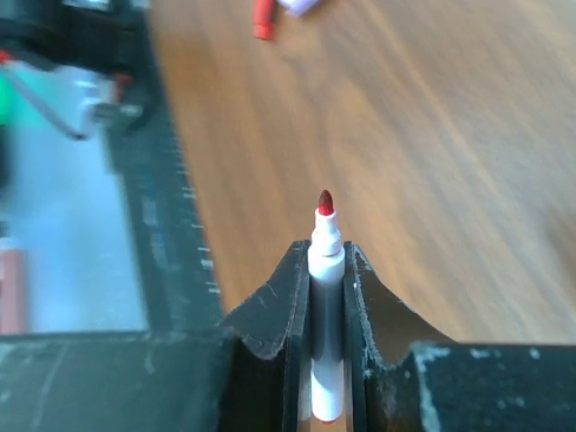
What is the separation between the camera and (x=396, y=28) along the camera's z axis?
283mm

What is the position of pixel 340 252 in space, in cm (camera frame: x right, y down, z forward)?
(1.3, 0.9, 11.7)

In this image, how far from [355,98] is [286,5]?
9.3 centimetres

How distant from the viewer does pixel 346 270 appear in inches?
4.54

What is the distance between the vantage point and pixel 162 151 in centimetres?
47.6

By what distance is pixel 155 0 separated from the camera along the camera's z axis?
513 mm

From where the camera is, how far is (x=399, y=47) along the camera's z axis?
28.1cm

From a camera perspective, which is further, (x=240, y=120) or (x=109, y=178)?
(x=109, y=178)

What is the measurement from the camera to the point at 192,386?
0.033m

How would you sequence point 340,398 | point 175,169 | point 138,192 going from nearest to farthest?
point 340,398
point 175,169
point 138,192

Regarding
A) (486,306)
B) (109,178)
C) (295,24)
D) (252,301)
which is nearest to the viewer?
(252,301)

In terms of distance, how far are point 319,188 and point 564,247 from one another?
163 millimetres

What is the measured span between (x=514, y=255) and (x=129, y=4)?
1.673 feet

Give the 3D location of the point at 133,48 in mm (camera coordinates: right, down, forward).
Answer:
(-169, -184, 519)

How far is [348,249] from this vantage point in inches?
5.20

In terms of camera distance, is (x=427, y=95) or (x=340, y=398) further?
(x=427, y=95)

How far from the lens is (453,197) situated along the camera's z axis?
0.251 meters

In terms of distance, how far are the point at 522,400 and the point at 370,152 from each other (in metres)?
0.272

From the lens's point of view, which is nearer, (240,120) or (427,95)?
(427,95)

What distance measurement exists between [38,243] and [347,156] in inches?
22.49

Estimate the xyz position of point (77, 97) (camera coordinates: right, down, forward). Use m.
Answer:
(-0.282, -0.160, 0.645)

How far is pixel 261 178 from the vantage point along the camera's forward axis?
1.213 feet

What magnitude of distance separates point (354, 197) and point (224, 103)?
171mm
